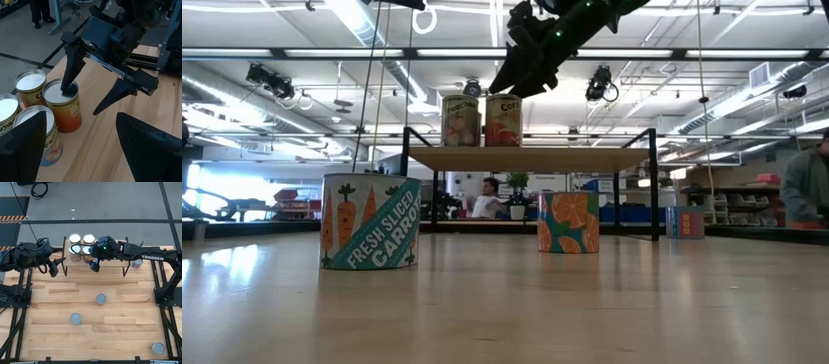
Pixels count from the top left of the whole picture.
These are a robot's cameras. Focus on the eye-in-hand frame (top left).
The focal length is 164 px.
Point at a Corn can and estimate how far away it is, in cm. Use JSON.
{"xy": [60, 103], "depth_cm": 28.6}
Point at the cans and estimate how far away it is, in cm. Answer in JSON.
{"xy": [68, 115], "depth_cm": 31.6}
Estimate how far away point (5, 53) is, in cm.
257.9
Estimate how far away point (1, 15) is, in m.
3.65
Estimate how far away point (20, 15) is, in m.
3.66
